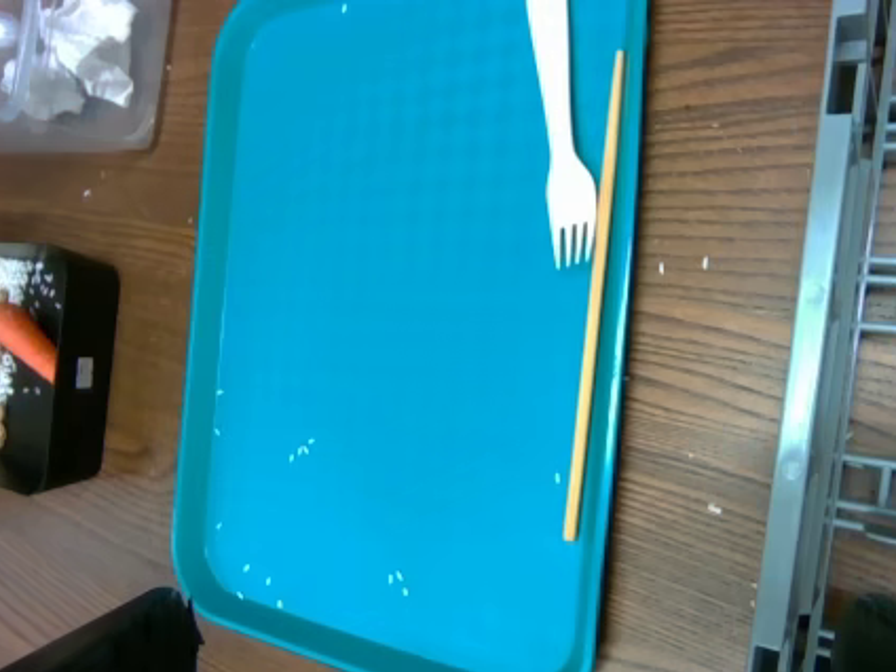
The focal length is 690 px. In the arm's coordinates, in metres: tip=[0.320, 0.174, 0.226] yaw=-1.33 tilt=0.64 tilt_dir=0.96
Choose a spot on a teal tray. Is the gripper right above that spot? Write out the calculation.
Teal tray: at (372, 550)
Spot straight below the gripper: (749, 475)
Error right in the image ≈ -0.207 m
Error up in the image ≈ -0.053 m
Image right, in the arm's axes = (cos(yaw), sin(yaw)) = (cos(-1.33), sin(-1.33)) = (0.238, -0.971)
Image up, in the arm's axes = (-sin(yaw), cos(yaw)) = (0.971, 0.238)
Move = error right · image right + error up · image up = -0.207 · (0.238, -0.971) + (-0.053) · (0.971, 0.238) = (-0.101, 0.188) m
Goal = tip + move = (0.320, 0.174) + (-0.101, 0.188) = (0.219, 0.362) m
Length of the move = √((-0.101)² + 0.188²) = 0.213 m
Lined up (within 0.02 m)? 0.213 ≥ 0.02, so no
